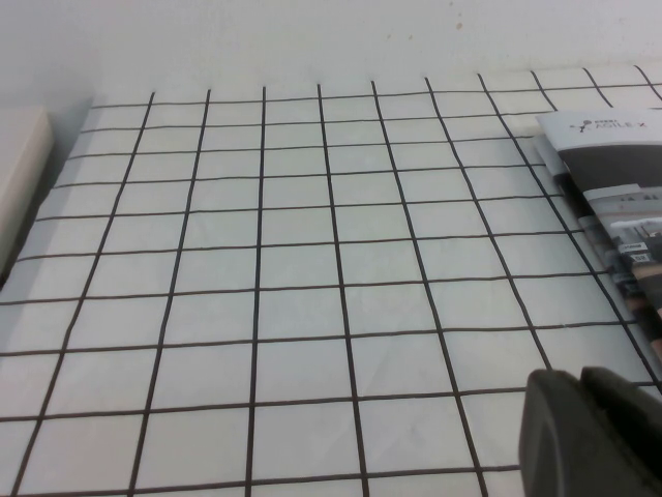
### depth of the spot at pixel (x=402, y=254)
That's 40.7cm.

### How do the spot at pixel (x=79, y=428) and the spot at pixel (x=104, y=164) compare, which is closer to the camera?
The spot at pixel (x=79, y=428) is the nearer one.

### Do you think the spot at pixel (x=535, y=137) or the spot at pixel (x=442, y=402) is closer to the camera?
Going with the spot at pixel (x=442, y=402).

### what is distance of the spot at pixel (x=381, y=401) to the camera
It's 31.9cm away.

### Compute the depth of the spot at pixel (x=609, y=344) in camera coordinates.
Its depth is about 34.9cm.

